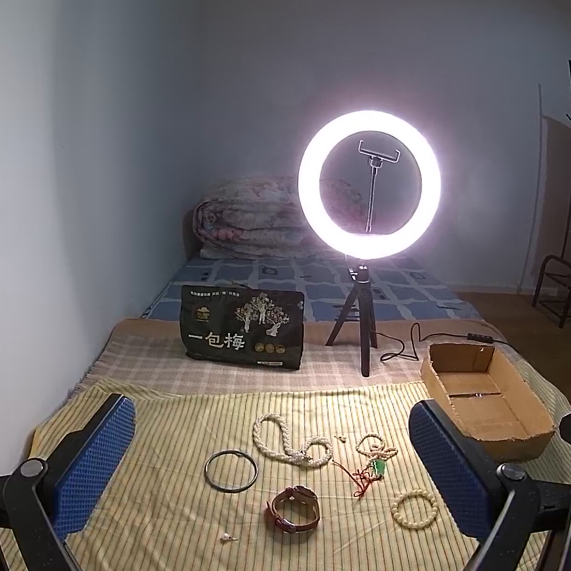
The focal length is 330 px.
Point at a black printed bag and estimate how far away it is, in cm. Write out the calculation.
Position in the image: (227, 323)
Endpoints: (180, 321), (303, 331)
Span in pixels = √((303 - 180)² + (331 - 321)²) = 123 px
Real span ≈ 23.7 cm
Depth = focal length · real span / span in pixels = 330 · 23.7 / 123 = 63.6 cm
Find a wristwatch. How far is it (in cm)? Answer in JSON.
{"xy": [299, 492], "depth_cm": 34.6}
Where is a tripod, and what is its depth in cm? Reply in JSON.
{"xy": [361, 292], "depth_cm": 60.4}
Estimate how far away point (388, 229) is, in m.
0.556
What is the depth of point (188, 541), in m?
0.293
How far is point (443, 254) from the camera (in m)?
1.879
